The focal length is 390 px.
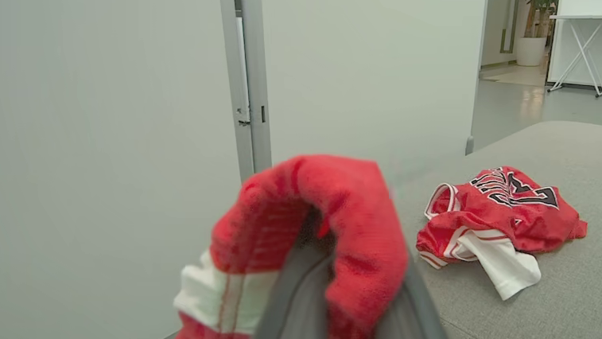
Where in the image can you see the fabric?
(338,212)

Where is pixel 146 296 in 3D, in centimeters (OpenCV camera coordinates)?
(-29.0, 24.0, 76.2)

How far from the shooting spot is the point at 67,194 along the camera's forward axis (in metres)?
0.633

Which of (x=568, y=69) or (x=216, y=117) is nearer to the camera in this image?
(x=216, y=117)

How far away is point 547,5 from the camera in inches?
146.77

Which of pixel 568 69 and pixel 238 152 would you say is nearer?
pixel 238 152

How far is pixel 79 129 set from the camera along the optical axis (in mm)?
622

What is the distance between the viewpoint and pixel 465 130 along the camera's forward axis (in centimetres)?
143.3

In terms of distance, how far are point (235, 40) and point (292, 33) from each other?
0.135 m

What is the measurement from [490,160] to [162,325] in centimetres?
76.5

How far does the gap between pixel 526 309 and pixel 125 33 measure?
682mm

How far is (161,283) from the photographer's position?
77.5 centimetres

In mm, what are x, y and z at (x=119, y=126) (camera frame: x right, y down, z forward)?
(-294, -70, 660)

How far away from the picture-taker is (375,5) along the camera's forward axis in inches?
37.86

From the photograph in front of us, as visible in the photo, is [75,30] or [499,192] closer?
[499,192]

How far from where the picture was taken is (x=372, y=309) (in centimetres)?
6.7

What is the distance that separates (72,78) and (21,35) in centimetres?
8.1

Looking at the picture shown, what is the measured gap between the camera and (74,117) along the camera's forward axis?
61.4 centimetres
